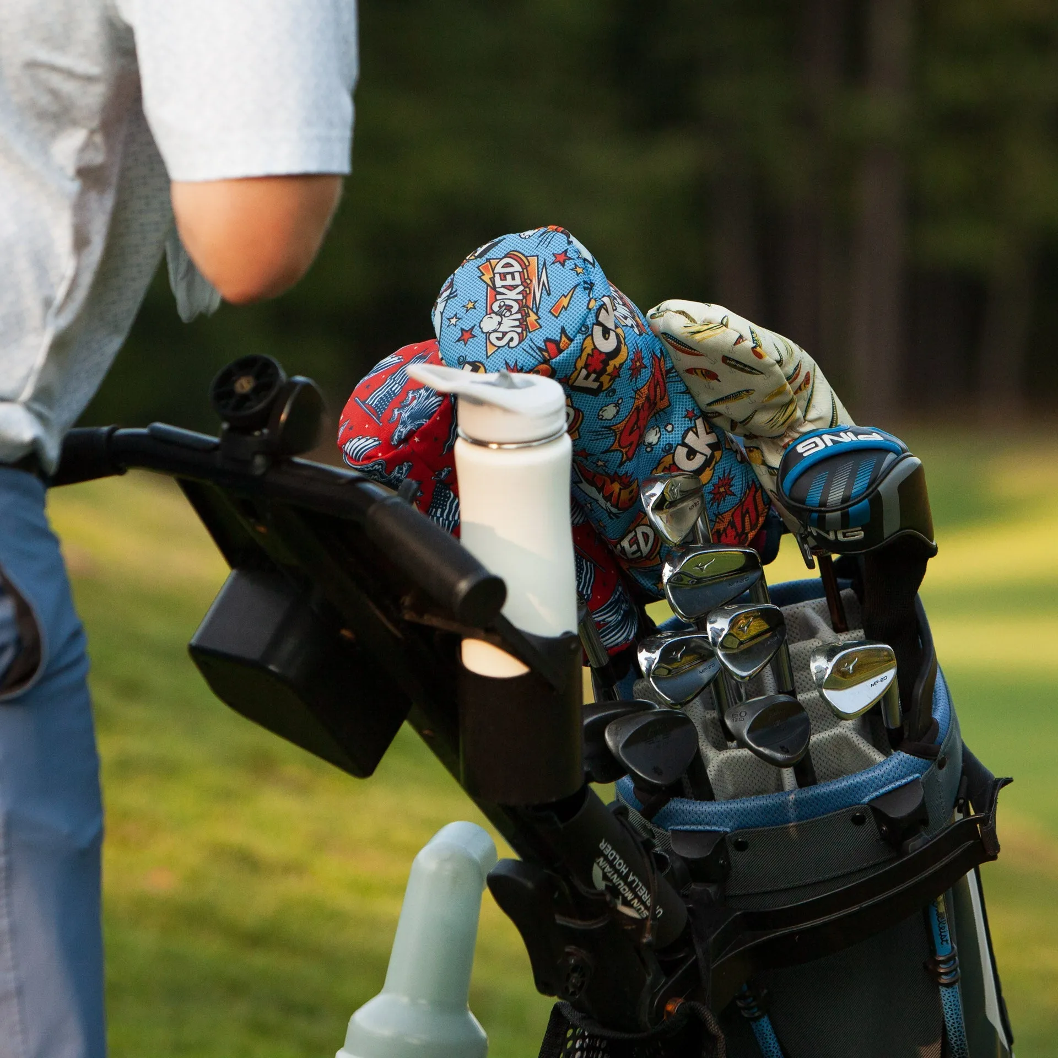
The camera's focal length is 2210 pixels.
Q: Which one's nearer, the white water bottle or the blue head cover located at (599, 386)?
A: The white water bottle
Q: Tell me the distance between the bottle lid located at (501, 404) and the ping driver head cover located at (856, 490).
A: Approximately 1.3ft
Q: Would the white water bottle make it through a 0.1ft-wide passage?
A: No
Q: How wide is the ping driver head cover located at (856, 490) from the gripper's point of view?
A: Approximately 0.4ft
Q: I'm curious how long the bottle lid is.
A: Approximately 0.3ft
